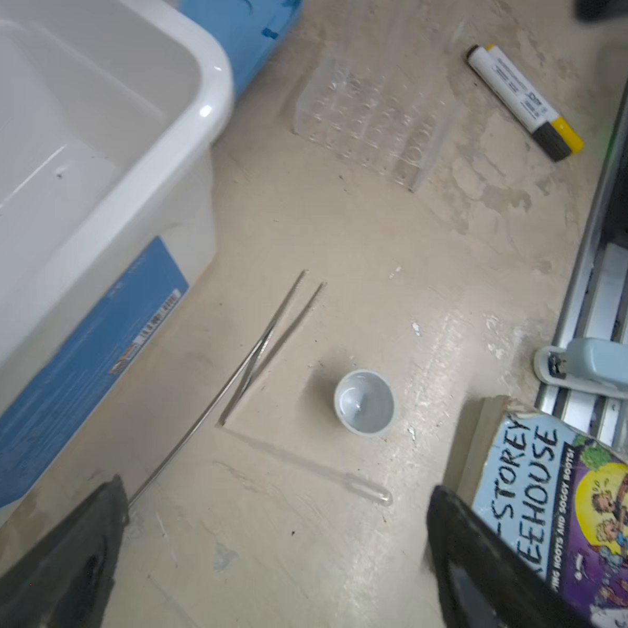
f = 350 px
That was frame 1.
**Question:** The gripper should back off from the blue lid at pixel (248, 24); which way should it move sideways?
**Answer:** right

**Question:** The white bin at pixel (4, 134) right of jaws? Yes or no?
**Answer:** No.

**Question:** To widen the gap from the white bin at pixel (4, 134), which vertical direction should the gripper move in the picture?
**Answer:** down

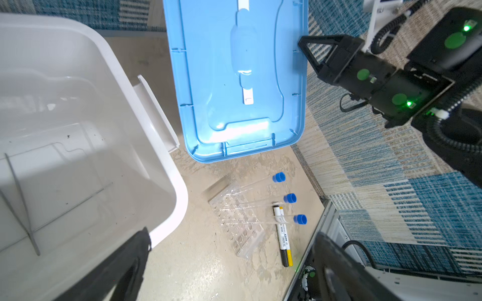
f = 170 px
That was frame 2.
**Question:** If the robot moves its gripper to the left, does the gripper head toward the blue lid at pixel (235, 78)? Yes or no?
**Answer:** No.

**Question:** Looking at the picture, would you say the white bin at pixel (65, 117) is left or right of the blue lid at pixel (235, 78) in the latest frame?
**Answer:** left

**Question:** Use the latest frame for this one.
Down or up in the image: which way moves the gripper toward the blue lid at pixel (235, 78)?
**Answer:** up

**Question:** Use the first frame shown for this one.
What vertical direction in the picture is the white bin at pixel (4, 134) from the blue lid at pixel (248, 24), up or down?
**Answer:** down

